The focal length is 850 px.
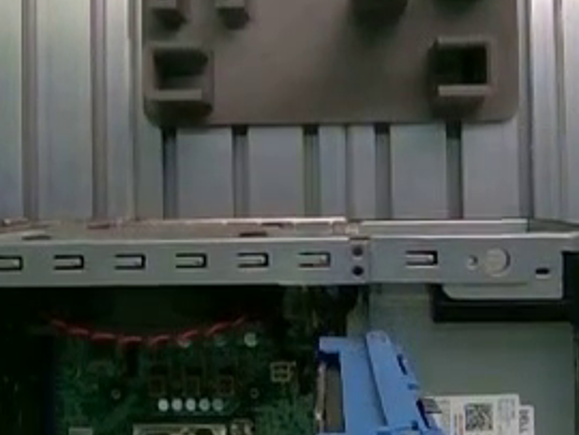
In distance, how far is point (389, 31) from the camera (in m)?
0.462

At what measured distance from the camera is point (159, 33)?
0.465 m

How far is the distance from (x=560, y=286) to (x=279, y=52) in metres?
0.227

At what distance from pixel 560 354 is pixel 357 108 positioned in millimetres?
200

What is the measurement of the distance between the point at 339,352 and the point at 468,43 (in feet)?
0.802

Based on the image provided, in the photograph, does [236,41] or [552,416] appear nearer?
[552,416]

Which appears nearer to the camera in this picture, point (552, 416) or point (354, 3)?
point (552, 416)

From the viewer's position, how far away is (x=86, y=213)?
48.0 centimetres

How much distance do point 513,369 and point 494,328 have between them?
17mm

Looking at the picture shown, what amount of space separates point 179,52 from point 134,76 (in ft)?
0.177

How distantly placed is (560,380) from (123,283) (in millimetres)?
164

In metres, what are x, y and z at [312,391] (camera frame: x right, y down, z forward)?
(0.013, 0.093, 0.459)

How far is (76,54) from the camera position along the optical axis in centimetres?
47.9

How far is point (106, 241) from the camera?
0.313 metres

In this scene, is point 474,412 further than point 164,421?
No

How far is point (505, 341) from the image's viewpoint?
0.313 metres

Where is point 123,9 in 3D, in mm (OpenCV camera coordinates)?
(-93, -117, 477)

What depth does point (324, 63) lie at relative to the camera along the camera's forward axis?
464 mm

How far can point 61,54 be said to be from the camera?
1.572 ft

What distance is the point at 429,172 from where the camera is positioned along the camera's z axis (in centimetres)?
46.9

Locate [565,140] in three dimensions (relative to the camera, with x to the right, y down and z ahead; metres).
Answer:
(0.154, -0.043, 0.466)
